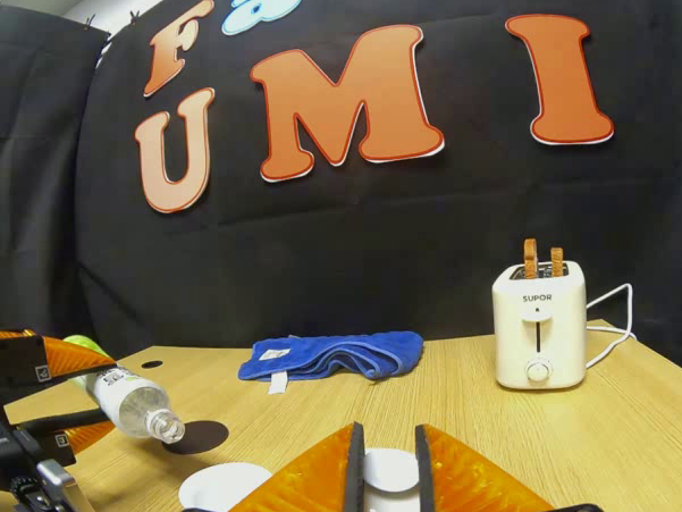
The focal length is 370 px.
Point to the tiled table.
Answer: no tiled table in view
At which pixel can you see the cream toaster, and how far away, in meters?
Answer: (538, 337), 0.364 m
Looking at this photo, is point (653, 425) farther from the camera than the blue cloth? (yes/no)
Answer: no
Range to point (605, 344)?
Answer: 0.429 m
